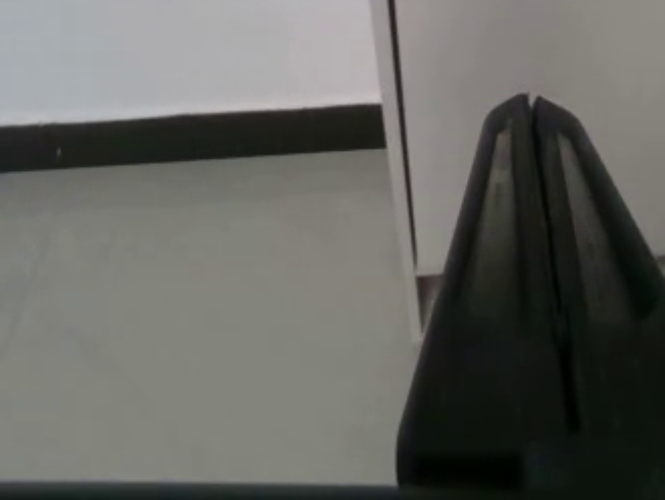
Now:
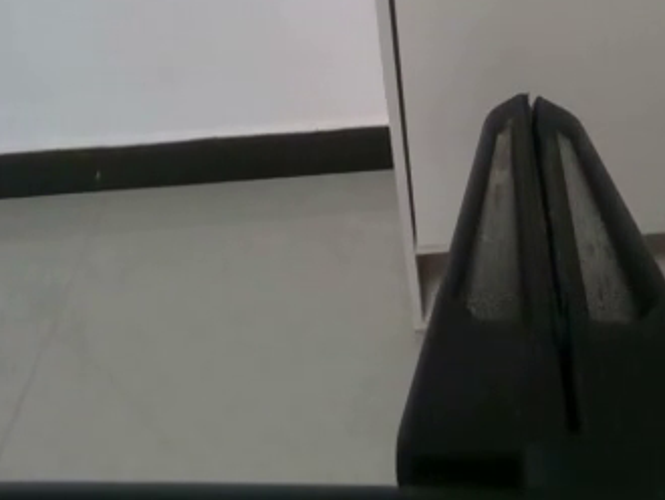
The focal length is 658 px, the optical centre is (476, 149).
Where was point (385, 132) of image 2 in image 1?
[380, 114]
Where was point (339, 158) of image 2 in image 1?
[330, 137]
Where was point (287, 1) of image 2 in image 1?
out of view
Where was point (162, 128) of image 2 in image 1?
[128, 101]
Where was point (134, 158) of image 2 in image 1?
[98, 134]
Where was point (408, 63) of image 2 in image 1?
[407, 80]
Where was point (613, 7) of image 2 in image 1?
out of view
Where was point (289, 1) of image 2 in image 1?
out of view
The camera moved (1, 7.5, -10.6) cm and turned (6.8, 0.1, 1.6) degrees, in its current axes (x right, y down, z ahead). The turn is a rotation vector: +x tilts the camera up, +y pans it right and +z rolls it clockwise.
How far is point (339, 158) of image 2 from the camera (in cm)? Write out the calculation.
Match in image 1: (330, 137)
Lens distortion: small
With the camera's turn undone = (330, 137) rotated by (-6.8, -0.1, -1.6) degrees = (329, 219)
Parallax in y = 219 − 158 = 61 px
Pixels from centre = 219 − 149 = 70 px
Depth = (focal length × move down − pixels from centre × move ahead) / parallax = (658 × 7.5 − 70 × (-10.6)) / 61 = (4935 − (-742)) / 61 = 5677 / 61 = 93.1 cm
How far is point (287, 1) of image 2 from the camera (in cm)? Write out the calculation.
Match in image 1: out of view, so can't triangulate
Depth by eye ≈ 78.8 cm
